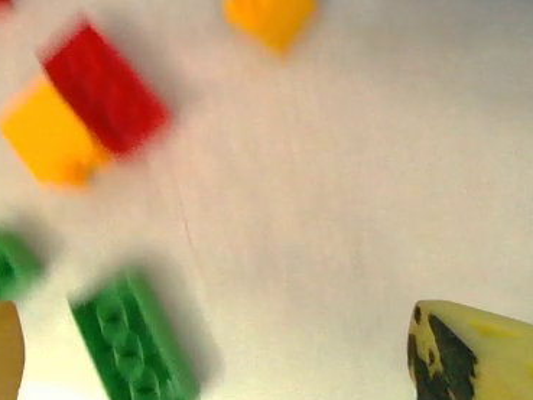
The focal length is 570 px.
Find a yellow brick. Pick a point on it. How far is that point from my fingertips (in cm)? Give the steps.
Where the fingertips would meet: pixel (214, 331), depth ≈ 9.3 cm
Yellow brick: pixel (41, 126), depth ≈ 25.7 cm
Ahead = object depth - fingertip depth = 25.7 - 9.3 = 16.4 cm
Right of the fingertips ≈ -7.6 cm
Down from the fingertips ≈ -3.1 cm
Total distance = √(ahead² + right² + down²) = √(16.4² + (-7.6)² + (-3.1)²) = 18.3 cm
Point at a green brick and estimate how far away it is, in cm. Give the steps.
Position in the image: (136, 354)
Edges: (97, 370), (172, 333)
Apparent size = √((172 - 97)² + (370 - 333)²) = 84 px
Physical size ≈ 3.6 cm
Distance from the camera = focal length · physical size / apparent size = 570 · 3.6 / 84 = 24.4 cm
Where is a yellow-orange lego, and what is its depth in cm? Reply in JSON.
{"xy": [272, 0], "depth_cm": 24.9}
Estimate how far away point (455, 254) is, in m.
0.241
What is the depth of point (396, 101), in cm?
25.6
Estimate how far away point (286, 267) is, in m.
0.255
